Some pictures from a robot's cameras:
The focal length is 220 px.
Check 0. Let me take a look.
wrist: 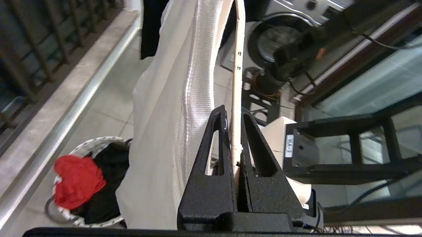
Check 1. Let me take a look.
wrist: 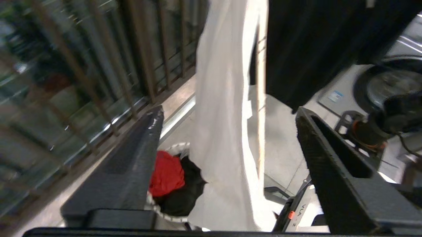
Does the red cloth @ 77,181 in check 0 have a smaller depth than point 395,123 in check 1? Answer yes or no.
no
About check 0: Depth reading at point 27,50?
80.7 cm
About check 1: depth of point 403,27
63.2 cm
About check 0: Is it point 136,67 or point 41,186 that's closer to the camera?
point 41,186
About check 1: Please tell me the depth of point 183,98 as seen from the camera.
125.8 cm
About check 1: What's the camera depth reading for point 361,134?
58.6 cm
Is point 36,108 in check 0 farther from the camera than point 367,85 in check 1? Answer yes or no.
no
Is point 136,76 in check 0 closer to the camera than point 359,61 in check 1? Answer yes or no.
no
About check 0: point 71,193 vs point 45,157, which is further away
point 45,157
